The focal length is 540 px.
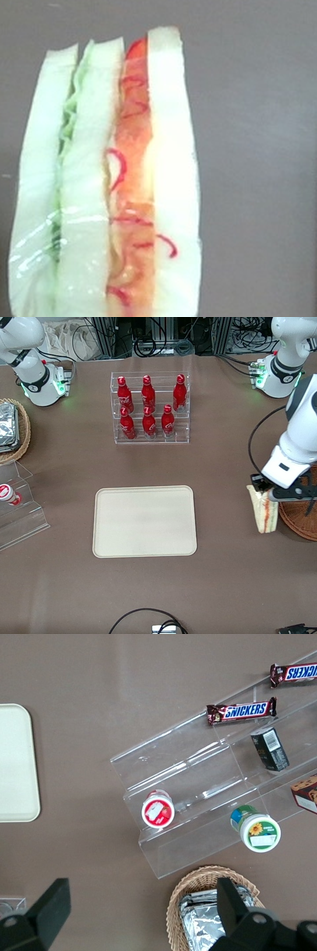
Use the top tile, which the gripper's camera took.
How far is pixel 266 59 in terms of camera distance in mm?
448

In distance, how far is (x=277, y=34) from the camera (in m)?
0.449

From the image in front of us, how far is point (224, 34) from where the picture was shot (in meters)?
0.447

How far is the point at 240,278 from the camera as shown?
44.2 centimetres

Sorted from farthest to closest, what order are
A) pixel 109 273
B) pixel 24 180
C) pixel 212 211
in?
pixel 212 211 → pixel 24 180 → pixel 109 273

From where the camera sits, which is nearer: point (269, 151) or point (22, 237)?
point (22, 237)

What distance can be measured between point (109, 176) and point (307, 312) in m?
0.350

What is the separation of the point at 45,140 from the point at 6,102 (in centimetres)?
28.8

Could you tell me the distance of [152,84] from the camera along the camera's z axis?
16.9 cm

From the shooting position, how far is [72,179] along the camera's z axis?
0.147 meters

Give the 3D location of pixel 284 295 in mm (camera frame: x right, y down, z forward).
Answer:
(104, 113, 444)

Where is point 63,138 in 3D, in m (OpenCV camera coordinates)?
(-0.028, -0.006, 0.158)

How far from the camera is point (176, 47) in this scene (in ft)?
0.594

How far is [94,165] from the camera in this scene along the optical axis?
0.150 meters

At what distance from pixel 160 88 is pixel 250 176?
0.289m

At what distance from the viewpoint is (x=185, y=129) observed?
0.159 m

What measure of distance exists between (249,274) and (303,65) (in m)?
0.177

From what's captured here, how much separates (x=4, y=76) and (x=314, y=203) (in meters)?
0.272

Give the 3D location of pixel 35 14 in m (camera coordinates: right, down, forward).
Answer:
(-0.098, -0.114, 0.437)

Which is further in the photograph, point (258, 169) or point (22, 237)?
point (258, 169)

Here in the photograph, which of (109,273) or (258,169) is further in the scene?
(258,169)

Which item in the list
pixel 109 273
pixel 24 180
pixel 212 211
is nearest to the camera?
pixel 109 273

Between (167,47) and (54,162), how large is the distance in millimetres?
56
